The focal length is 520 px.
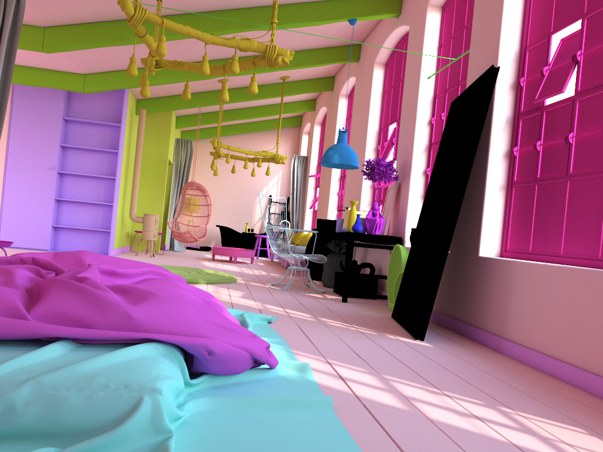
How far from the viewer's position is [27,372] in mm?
1718

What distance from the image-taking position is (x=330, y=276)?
7473 mm

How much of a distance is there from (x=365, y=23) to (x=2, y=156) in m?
6.45

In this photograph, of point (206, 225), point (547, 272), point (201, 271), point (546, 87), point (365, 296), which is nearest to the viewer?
point (547, 272)

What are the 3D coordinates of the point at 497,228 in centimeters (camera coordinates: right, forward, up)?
(167, 444, 3)

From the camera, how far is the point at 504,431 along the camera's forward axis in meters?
2.21

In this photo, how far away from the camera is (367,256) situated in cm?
752

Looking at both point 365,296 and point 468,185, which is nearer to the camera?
point 468,185

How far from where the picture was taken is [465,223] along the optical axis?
470 centimetres

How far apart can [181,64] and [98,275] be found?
3742 millimetres

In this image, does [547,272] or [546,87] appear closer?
[547,272]

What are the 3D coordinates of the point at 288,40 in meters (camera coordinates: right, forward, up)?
(-0.21, 8.31, 3.04)

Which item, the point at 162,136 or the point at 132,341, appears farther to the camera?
the point at 162,136

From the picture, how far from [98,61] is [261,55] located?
261 centimetres

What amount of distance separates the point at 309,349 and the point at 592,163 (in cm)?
225

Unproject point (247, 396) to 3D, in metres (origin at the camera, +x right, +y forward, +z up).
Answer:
(-0.23, 2.20, -0.70)

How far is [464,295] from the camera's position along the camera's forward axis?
15.0 ft

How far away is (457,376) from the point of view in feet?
10.1

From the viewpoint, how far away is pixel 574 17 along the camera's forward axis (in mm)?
3820

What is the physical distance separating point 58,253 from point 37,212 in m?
6.47

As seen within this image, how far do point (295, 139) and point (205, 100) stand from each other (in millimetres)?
4923

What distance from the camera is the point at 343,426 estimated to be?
208 centimetres

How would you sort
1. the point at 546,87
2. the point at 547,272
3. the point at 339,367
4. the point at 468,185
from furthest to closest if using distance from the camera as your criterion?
the point at 468,185 > the point at 546,87 > the point at 547,272 > the point at 339,367
